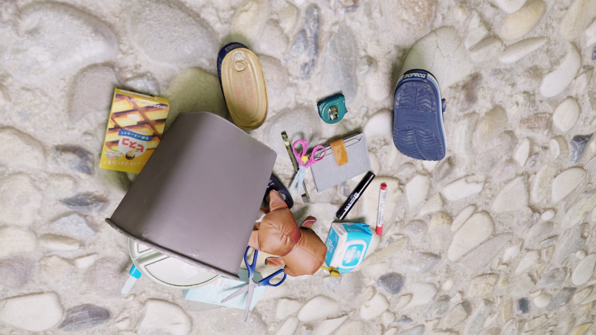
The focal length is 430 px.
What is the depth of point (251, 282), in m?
0.937
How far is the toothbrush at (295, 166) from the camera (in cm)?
88.6
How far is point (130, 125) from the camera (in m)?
0.709
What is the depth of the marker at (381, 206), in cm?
102.5
